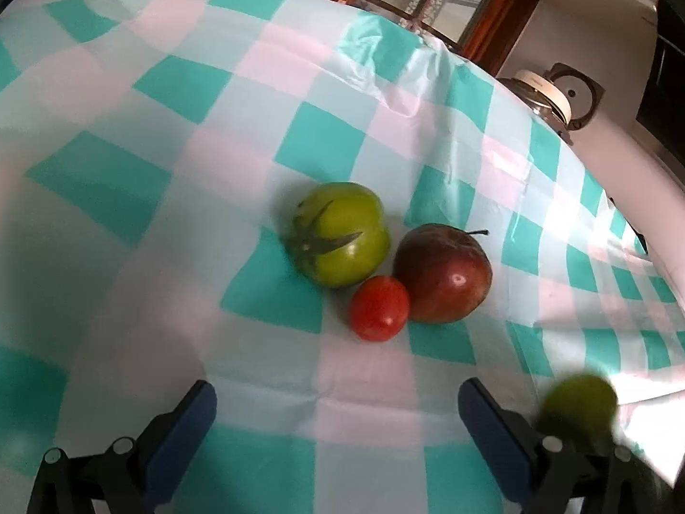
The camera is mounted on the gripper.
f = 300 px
Let me check the distance from the green tomato at (340, 234) to the round kitchen appliance at (548, 92). Measure in cm. Number only.
94.8
Judging by the image, how wide do you think the green tomato at (340, 234) is (cm)? Number only.
5.4
How broad is the small red tomato at (379, 308) (cm)? Number only.
3.3
How far does the dark red apple at (443, 272) sit from the small red tomato at (379, 308) (cm)? Number only.
4.1
Who's closer to the camera, the small red tomato at (379, 308) or the round kitchen appliance?
small red tomato
What's the distance to the green tomato at (340, 234) from the camera position (cm)? Number only.
14.3
